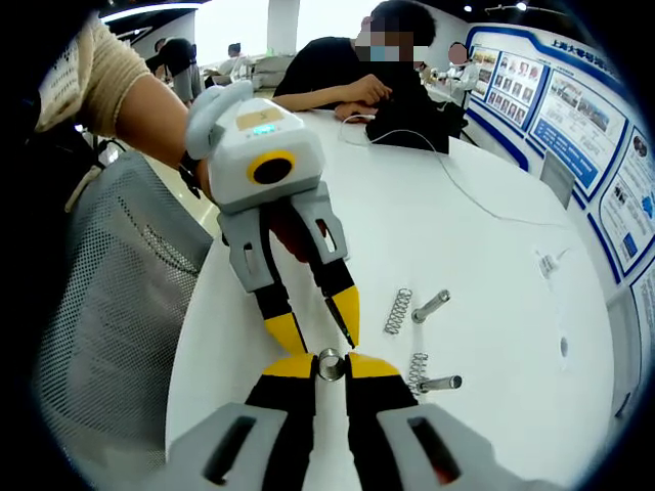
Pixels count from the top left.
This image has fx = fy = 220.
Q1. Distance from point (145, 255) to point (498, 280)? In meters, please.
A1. 0.486

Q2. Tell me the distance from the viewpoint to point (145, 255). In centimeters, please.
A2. 18.9

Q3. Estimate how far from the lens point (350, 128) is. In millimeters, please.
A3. 487

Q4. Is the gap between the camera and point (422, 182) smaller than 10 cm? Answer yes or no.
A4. No.

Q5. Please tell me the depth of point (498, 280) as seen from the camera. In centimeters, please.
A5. 25.6

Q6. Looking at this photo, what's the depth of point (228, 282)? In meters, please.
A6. 0.222

